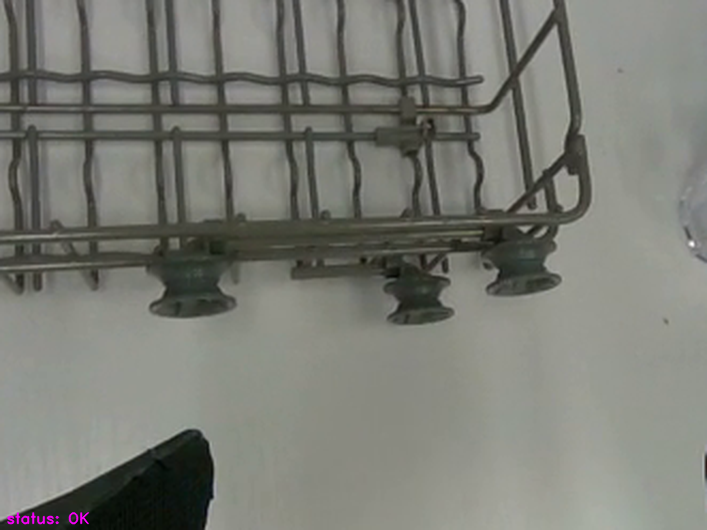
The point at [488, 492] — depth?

37.1 centimetres

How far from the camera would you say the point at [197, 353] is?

37.0 centimetres

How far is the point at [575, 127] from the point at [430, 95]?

10.9 centimetres

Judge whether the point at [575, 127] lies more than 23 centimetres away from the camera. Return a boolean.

True

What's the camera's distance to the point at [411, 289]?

35.6 centimetres

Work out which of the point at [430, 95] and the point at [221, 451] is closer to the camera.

The point at [221, 451]

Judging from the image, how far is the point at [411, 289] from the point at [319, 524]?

10.9 centimetres

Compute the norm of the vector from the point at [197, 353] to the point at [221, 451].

4.4 centimetres

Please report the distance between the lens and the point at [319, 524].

35.8 centimetres

